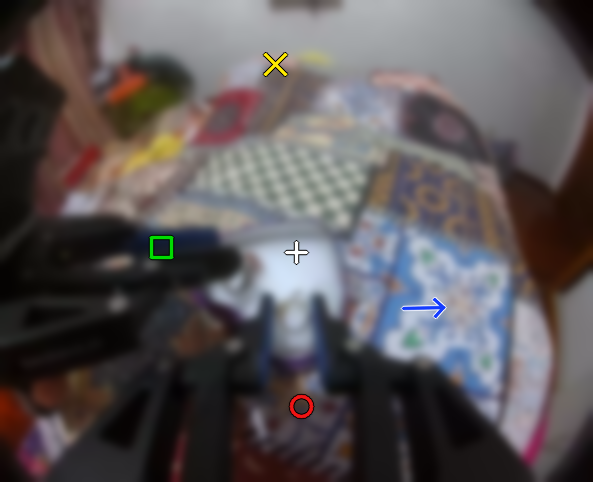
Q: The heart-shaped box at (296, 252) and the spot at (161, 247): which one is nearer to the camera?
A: the spot at (161, 247)
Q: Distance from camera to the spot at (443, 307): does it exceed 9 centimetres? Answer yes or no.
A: yes
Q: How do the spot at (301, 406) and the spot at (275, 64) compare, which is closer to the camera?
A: the spot at (301, 406)
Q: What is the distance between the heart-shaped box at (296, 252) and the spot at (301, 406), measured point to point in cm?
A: 10.0 centimetres
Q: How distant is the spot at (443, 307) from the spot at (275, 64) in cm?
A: 75.0 centimetres
